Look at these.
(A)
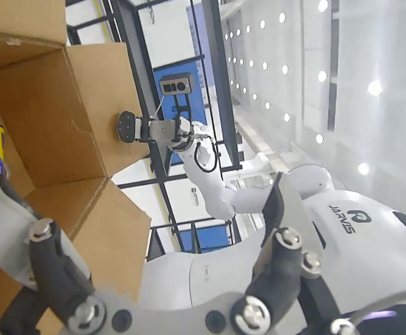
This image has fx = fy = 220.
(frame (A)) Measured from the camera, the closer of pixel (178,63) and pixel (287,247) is pixel (287,247).
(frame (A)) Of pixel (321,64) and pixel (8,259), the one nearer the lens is pixel (8,259).
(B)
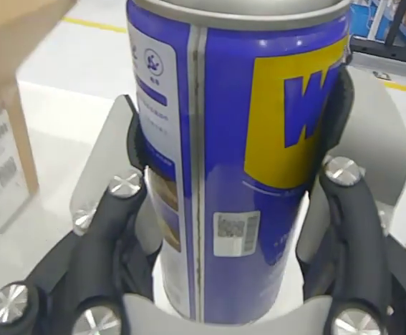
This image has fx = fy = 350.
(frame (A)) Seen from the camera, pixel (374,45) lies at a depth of 426.7 centimeters.
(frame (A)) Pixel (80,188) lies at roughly 36.1 centimeters from the camera.
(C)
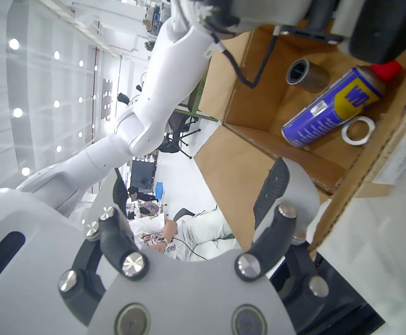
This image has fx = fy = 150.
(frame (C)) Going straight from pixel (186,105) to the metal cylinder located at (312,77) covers 173.2 centimeters.
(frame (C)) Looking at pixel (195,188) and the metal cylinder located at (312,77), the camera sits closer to the metal cylinder located at (312,77).
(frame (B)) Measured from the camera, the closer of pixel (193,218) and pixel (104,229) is pixel (104,229).
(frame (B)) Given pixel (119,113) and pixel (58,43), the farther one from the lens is pixel (58,43).
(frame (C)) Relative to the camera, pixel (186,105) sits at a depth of 188.4 centimeters.
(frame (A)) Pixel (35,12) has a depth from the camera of 22.3 centimeters.
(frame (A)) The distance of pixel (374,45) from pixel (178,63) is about 390.0 centimeters.
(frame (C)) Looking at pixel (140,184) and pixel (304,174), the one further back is pixel (140,184).
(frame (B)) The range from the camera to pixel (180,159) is 9.3 centimeters.
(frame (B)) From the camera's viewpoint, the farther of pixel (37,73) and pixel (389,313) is pixel (37,73).
